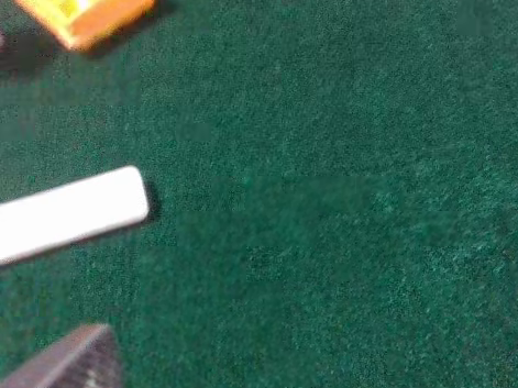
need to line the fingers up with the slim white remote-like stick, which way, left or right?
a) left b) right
a)
